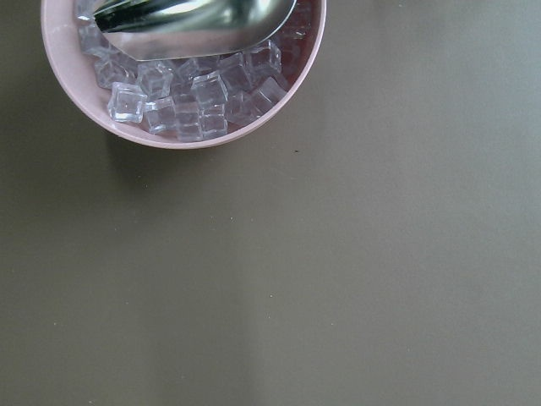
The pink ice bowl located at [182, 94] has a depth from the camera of thirty-one centimetres.
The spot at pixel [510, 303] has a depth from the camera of thirty-four centimetres.
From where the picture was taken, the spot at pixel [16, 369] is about thirty-six centimetres away.
